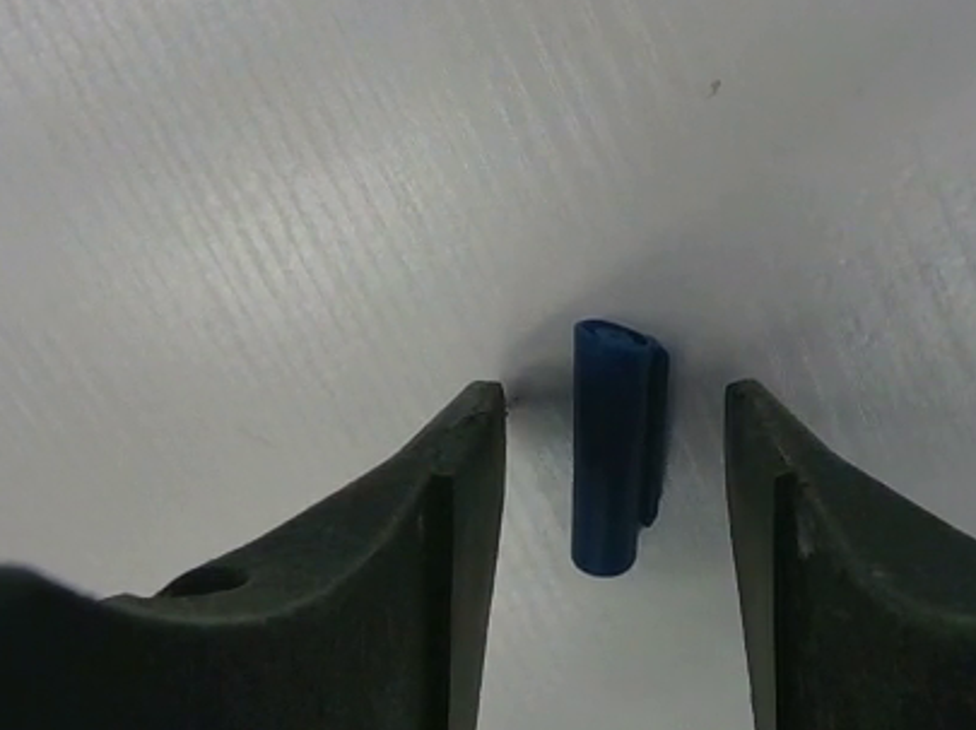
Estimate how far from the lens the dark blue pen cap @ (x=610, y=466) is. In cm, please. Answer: approximately 14.9 cm
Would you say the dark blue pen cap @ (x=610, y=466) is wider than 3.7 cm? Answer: no
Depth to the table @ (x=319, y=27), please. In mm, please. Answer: approximately 139 mm
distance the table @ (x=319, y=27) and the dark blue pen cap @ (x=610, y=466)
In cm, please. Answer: approximately 8.0 cm
